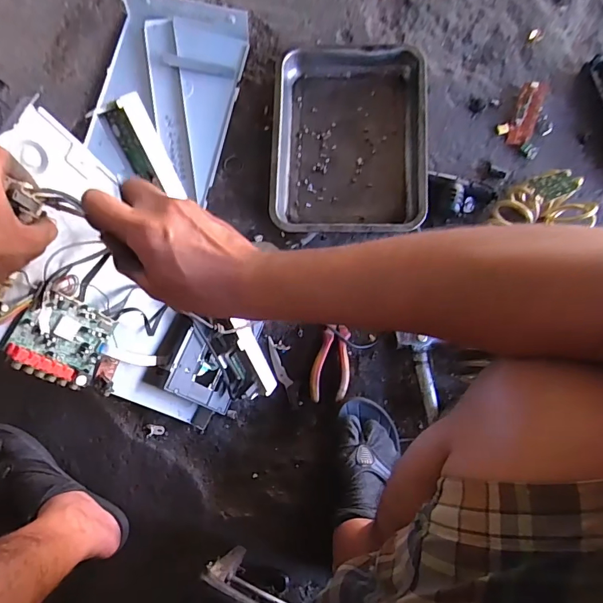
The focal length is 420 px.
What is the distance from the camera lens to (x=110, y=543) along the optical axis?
56.3cm

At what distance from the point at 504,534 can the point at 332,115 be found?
78.8cm

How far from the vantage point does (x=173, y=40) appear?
86.0cm

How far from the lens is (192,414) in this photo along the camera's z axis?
671 mm

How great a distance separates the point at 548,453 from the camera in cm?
21.8

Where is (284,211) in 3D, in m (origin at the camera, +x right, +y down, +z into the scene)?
(-0.034, -0.148, 0.787)

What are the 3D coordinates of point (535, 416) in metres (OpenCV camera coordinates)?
(0.129, 0.066, 0.232)

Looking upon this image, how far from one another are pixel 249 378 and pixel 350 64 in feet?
1.991

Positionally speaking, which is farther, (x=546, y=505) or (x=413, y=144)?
(x=413, y=144)

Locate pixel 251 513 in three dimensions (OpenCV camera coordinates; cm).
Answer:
(-8.4, 35.4, 64.2)

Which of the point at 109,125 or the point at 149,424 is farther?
the point at 149,424

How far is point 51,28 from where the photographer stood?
0.863m

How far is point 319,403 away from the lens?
2.251 ft

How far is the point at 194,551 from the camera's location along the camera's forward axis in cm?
60.2

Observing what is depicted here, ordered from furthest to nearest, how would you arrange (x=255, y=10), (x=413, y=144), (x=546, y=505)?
(x=255, y=10), (x=413, y=144), (x=546, y=505)

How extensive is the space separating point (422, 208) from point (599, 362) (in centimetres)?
55.3

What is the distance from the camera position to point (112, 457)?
0.651m

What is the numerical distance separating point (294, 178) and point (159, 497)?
60.4 centimetres

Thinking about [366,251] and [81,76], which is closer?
[366,251]

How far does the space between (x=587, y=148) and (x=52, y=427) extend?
1081 millimetres

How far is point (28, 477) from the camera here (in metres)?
0.557

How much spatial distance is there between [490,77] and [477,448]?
855 millimetres

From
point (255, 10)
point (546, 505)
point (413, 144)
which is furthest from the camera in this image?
point (255, 10)
